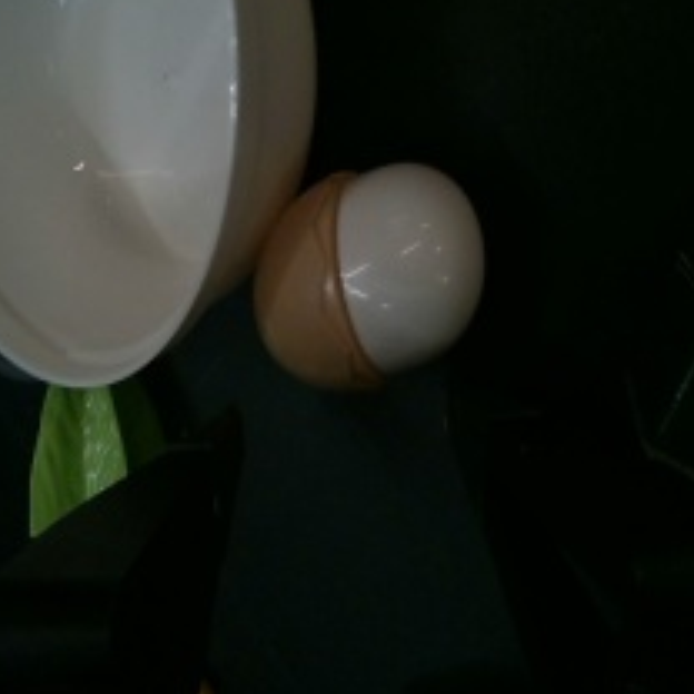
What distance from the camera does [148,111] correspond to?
17.4cm

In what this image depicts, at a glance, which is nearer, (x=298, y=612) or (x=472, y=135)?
(x=472, y=135)

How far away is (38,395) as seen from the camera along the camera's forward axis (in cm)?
23.2

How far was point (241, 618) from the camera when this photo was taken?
21.7cm

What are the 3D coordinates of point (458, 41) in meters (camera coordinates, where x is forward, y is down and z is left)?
(0.137, -0.060, -0.029)

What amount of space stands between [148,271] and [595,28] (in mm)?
148

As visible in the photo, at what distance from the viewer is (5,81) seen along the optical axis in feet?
0.571

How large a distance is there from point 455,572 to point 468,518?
0.053 ft

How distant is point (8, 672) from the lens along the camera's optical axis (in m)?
0.068

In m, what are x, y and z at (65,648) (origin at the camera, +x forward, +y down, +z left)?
(0.068, 0.030, 0.037)

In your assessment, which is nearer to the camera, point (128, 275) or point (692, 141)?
point (692, 141)

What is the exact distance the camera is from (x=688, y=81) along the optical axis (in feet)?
0.398

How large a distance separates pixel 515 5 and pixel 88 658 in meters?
0.137

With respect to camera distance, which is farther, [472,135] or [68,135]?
[68,135]

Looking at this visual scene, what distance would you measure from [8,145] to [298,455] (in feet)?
0.426

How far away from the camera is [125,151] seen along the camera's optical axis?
0.597ft

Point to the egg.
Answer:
(372,275)

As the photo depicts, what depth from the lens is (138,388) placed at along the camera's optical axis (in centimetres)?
20.5

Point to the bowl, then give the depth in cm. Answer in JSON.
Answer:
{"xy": [108, 138], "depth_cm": 18.3}
